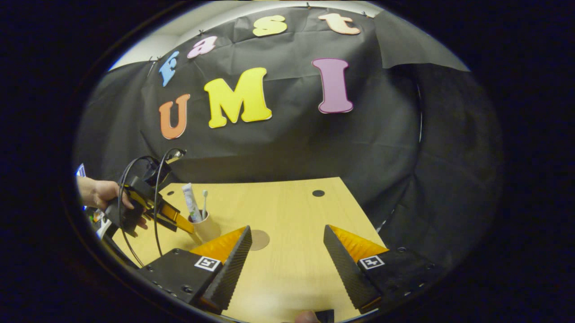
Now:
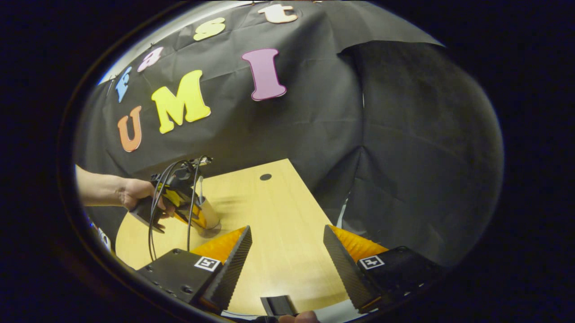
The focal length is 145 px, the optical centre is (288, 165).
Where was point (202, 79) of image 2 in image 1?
[266, 79]
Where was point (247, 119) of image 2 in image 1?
[310, 130]
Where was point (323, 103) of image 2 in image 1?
[385, 126]
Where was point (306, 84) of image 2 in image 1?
[372, 104]
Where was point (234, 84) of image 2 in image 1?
[301, 90]
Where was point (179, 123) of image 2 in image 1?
[234, 120]
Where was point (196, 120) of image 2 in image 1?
[254, 121]
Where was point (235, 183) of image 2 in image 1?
[287, 196]
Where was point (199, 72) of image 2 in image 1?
[263, 70]
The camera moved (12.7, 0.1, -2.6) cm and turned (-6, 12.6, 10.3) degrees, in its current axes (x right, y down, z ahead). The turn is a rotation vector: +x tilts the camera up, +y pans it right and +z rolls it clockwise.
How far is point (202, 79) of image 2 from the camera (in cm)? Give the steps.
Same point in image 1: (266, 79)
Lens distortion: too large to triangulate
Depth ≈ 53.5 cm
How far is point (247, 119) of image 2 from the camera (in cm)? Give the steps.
Same point in image 1: (310, 130)
Lens distortion: too large to triangulate
Depth ≈ 68.7 cm
